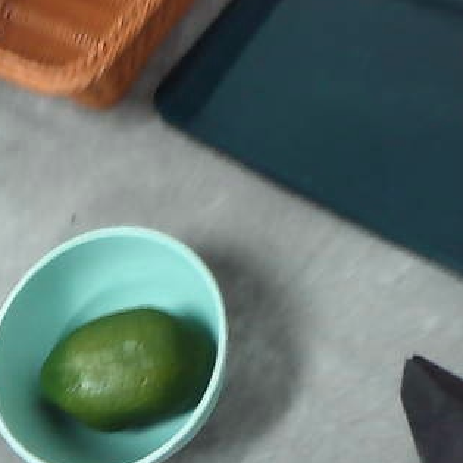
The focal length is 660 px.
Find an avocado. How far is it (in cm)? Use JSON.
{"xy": [121, 368], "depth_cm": 30.1}
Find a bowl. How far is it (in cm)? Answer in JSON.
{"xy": [31, 318], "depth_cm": 33.9}
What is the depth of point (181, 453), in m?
0.326
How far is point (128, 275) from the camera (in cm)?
35.3
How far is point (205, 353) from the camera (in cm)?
31.4
